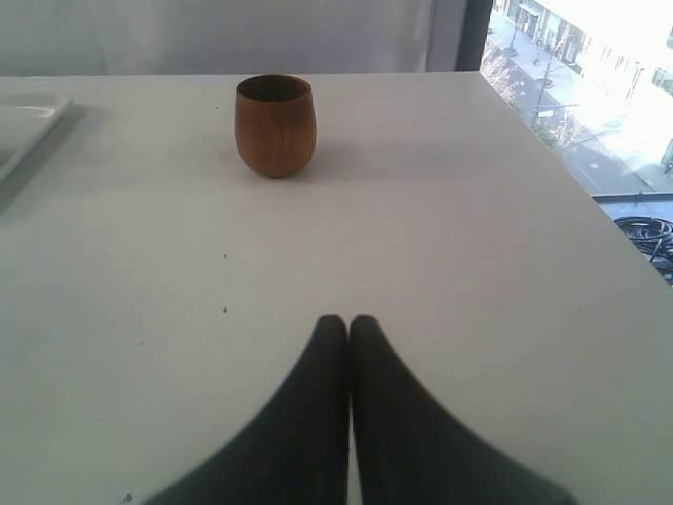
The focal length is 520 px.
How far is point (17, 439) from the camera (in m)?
0.269
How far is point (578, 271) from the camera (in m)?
0.393
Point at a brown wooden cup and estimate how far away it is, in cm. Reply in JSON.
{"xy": [274, 123], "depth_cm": 44.5}
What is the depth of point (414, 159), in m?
0.529
